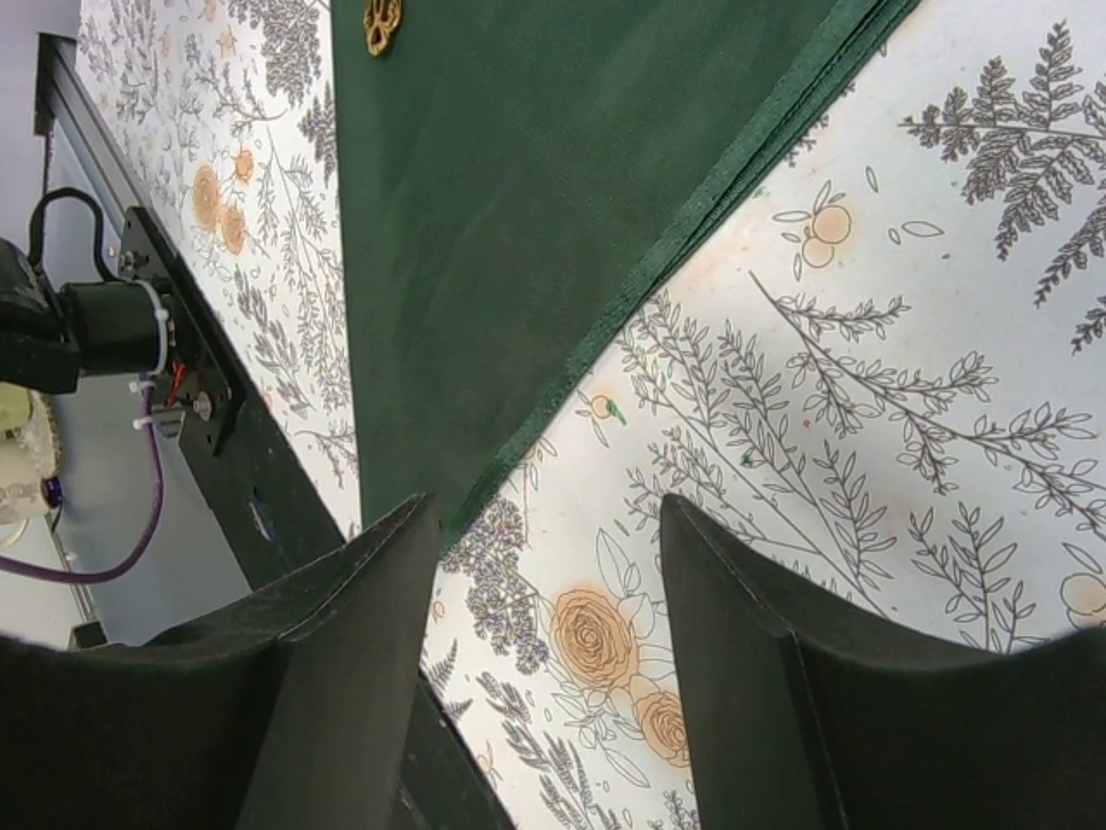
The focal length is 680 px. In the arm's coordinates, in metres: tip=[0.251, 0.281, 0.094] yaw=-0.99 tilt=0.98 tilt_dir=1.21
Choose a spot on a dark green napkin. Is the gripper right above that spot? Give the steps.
Dark green napkin: pixel (543, 154)
Where the gripper would land: (721, 459)
Error right in the picture ~ -0.069 m
Error up in the picture ~ 0.100 m
Picture right, in the arm's axes = (cos(yaw), sin(yaw)) = (cos(-0.99), sin(-0.99)) = (0.549, -0.836)
Picture up, in the arm's axes = (-sin(yaw), cos(yaw)) = (0.836, 0.549)
Move = error right * picture right + error up * picture up = -0.069 * (0.549, -0.836) + 0.100 * (0.836, 0.549) = (0.046, 0.113) m
Goal = tip + move = (0.251, 0.281) + (0.046, 0.113) = (0.297, 0.394) m
Length of the move = sqrt(0.046**2 + 0.113**2) = 0.122 m
Lined up (within 0.02 m)? 0.122 >= 0.02, so no
